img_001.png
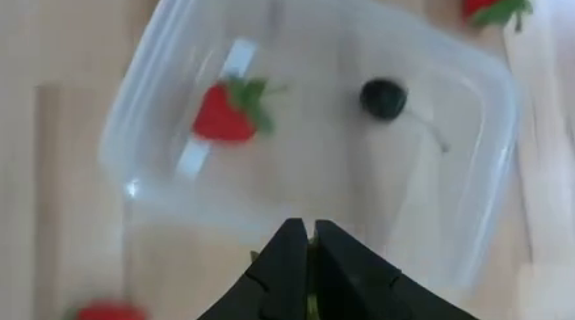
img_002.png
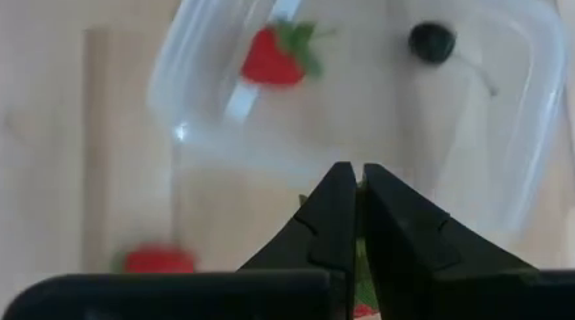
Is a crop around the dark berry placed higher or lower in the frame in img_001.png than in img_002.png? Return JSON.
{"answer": "lower"}

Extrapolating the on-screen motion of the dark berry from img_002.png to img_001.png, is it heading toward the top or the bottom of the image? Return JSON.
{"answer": "the bottom"}

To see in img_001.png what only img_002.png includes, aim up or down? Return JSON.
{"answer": "down"}

